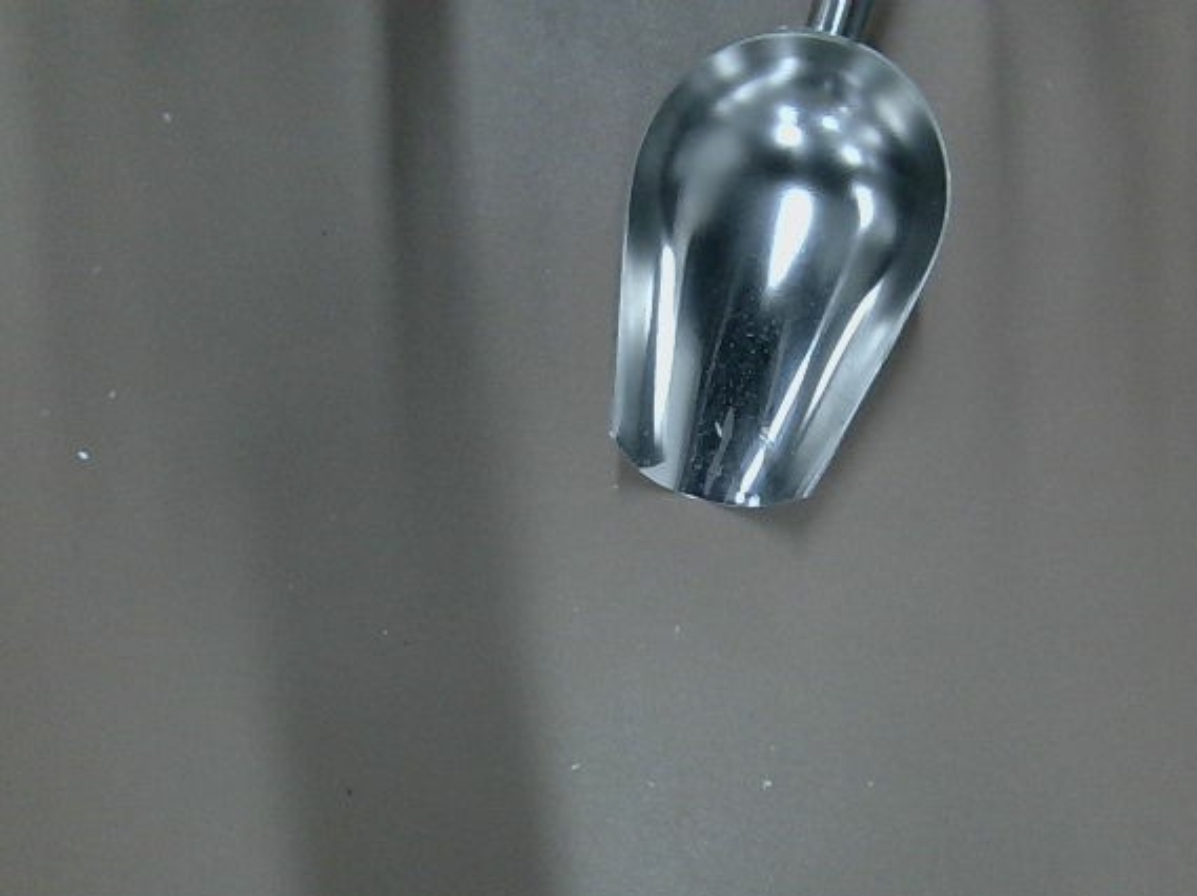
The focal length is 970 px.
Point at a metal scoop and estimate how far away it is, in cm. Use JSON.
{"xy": [792, 173], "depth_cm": 30.1}
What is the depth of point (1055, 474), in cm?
33.4
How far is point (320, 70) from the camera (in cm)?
32.6
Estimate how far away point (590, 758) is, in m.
0.338
